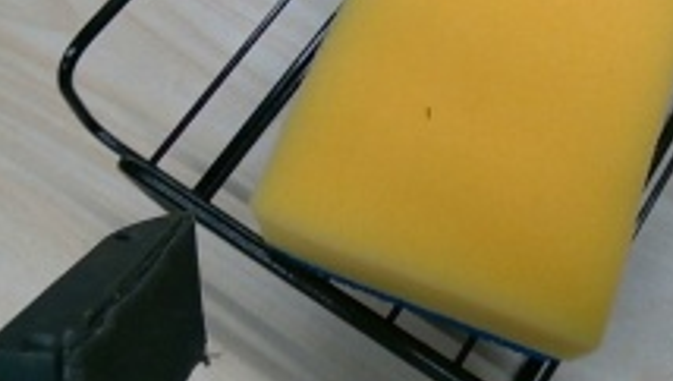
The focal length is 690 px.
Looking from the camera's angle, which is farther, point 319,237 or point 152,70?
point 152,70

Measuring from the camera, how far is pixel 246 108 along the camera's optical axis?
0.703ft

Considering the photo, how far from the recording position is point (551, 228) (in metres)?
0.13

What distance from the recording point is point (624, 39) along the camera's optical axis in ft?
0.46

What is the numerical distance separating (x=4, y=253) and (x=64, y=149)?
0.114ft

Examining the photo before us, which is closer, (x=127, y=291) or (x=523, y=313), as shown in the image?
(x=127, y=291)

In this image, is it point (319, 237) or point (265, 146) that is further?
point (265, 146)

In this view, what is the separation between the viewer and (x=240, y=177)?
8.10 inches

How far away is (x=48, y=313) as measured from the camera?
0.07 meters

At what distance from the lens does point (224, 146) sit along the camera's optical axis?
0.690ft

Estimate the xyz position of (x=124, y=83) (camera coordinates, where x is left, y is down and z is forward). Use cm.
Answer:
(6.6, -3.3, 22.2)

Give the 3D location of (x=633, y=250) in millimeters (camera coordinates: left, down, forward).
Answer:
(-84, 17, 186)

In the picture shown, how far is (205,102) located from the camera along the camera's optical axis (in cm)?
21.6

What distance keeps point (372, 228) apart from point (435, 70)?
36 millimetres

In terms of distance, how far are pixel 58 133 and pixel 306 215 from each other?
118mm

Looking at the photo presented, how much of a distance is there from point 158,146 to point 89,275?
0.455ft

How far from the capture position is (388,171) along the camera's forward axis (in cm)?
13.5

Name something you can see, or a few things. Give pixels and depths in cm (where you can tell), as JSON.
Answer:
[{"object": "black wire rack", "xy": [146, 174]}, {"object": "yellow sponge", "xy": [507, 67], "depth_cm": 14.0}]
